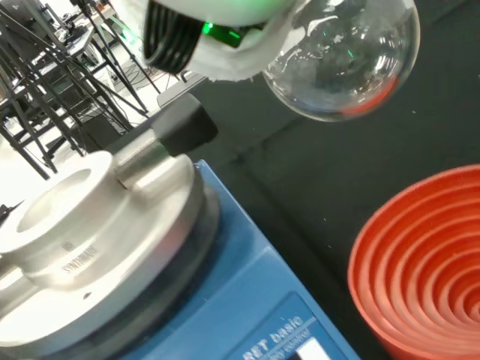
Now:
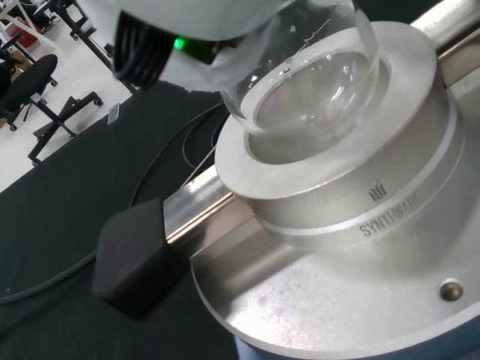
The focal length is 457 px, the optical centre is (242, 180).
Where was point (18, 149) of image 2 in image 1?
out of view
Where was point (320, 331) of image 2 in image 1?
[26, 328]
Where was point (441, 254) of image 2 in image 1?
[95, 278]
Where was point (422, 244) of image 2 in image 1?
[91, 274]
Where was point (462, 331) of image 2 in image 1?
[87, 315]
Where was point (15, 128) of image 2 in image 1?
out of view
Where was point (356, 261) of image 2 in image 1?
[60, 289]
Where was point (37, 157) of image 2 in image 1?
out of view
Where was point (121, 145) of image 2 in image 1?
hidden
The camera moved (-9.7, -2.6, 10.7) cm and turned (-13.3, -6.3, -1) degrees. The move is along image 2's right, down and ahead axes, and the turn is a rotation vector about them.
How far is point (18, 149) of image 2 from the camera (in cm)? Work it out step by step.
Match in image 1: out of view, so can't triangulate
Depth: about 375.4 cm
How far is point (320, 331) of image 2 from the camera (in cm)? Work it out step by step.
Match in image 1: (26, 328)
Lens distortion: small
With the camera's turn undone = (26, 328) rotated by (13.3, 6.3, 1) degrees = (91, 210)
Parallax in x = 91 - 320 = -229 px
Pixels from centre = 91 - 242 = -151 px
Depth = (focal length * move right - pixels from centre * move ahead) / parallax = (457 * (-9.7) - (-151) * 10.7) / (-229) = (-4432.9 - (-1615.7)) / (-229) = -2817.2 / (-229) = 12.3 cm
